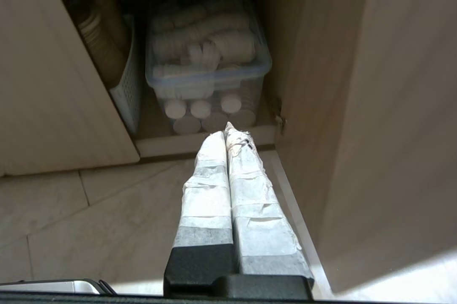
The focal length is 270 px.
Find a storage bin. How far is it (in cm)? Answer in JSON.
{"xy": [208, 61], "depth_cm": 69.9}
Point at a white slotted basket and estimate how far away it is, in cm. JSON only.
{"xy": [126, 93], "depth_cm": 72.4}
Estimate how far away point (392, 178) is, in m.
0.338
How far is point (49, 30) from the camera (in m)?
0.457
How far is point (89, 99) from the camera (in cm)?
59.5
